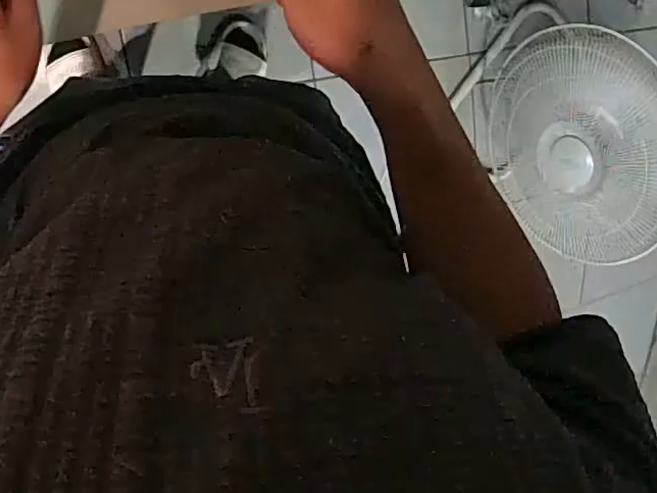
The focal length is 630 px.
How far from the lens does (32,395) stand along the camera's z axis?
0.640 feet

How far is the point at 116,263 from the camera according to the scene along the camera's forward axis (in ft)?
0.834

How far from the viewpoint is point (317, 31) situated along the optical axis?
12.78 inches

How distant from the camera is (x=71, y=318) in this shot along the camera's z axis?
0.225m

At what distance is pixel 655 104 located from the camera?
42.22 inches
